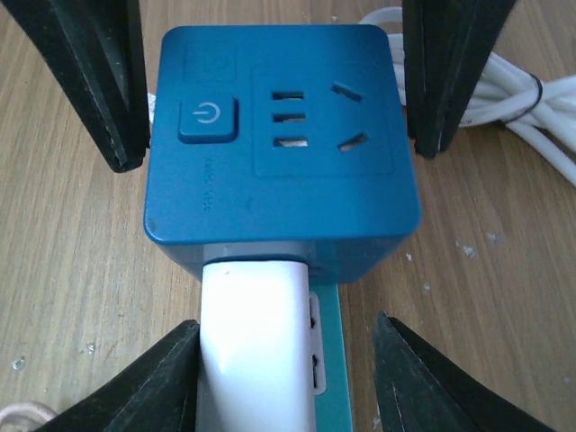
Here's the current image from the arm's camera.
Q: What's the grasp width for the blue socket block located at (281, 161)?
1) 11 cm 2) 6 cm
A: 2
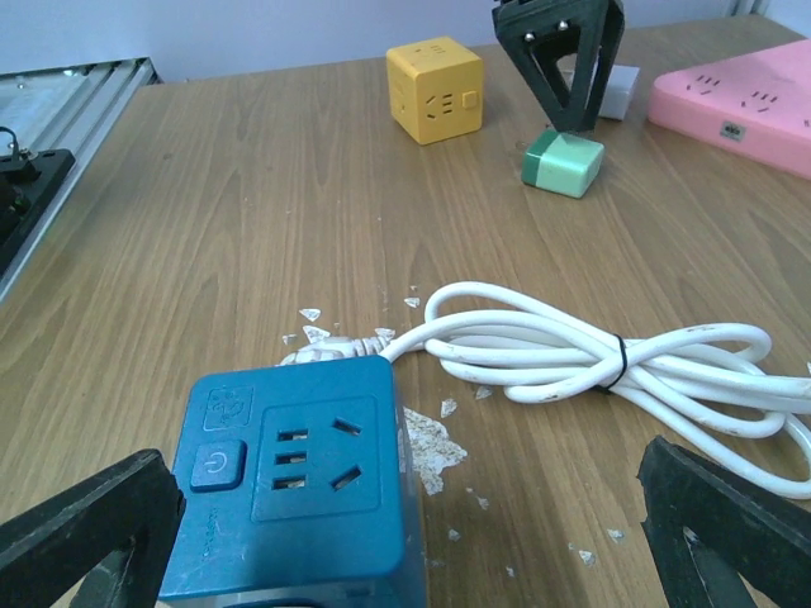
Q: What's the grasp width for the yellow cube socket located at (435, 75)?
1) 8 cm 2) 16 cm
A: 1
